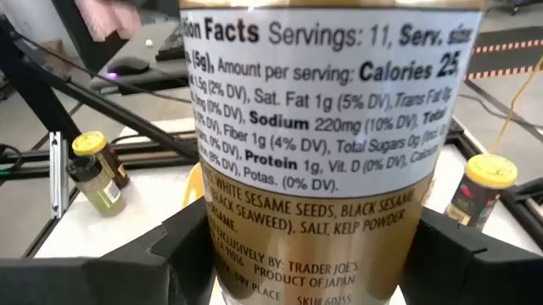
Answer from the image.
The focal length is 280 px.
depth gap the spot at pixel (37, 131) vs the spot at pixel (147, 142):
168 centimeters
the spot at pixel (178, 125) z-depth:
64 centimeters
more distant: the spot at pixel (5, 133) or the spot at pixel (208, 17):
the spot at pixel (5, 133)
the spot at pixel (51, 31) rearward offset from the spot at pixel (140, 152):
258 centimeters
